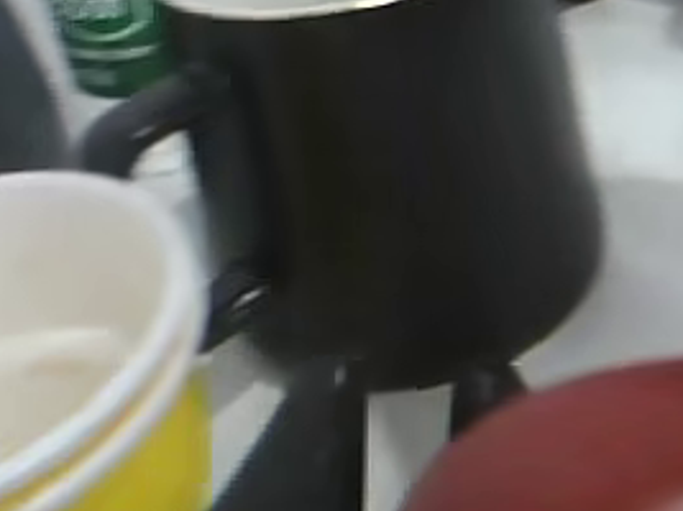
> For this image, is the camera closer to the surface at [505, 387] or not, when compared with the surface at [290, 358]? Answer yes or no.
yes
> Guess how far the surface at [328, 85] is from the lens. I need it in centimeters. Just the number.
23.5
> What's the range from the camera to the surface at [676, 11]? I need it in centimeters. Just the number.
39.7
> Let me check the distance from the surface at [290, 358] to the surface at [505, 387]. I need it in centimeters. Just the number.
16.7
